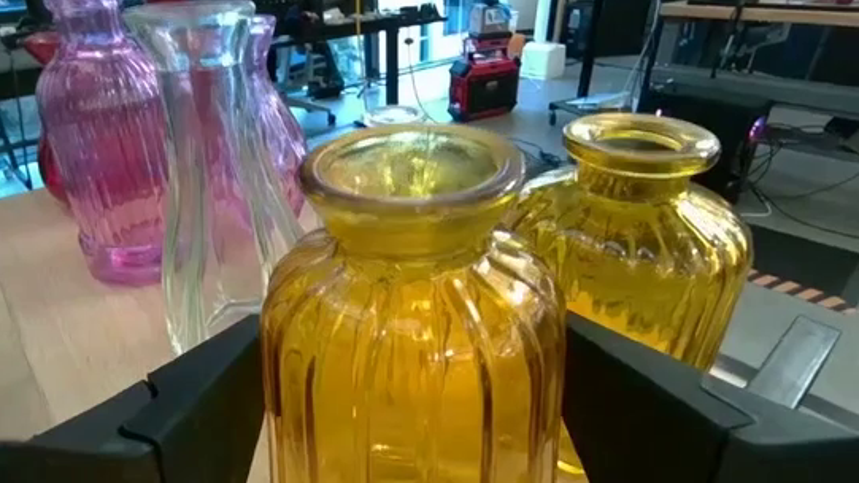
Q1. Is the vase lip located at x=677, y=151 located at the right of the gripper, in this picture? Yes or no?
A1. Yes

Q2. Identify whether the yellow vase located at x=639, y=237 is left or right of the gripper in the image.
A2. Right

Q3. how far ahead along the gripper direction is the yellow vase located at x=639, y=237
A rough figure will do.
A3. 23 mm

Q4. How far ahead of your fingertips is the vase lip located at x=677, y=151, counting only the way the gripper faces? A rough figure will do.
A4. 25 mm

Q5. In the camera on the hand, the yellow vase located at x=639, y=237 is how much up or down from the gripper center line? A rough figure will do.
A5. 13 mm up

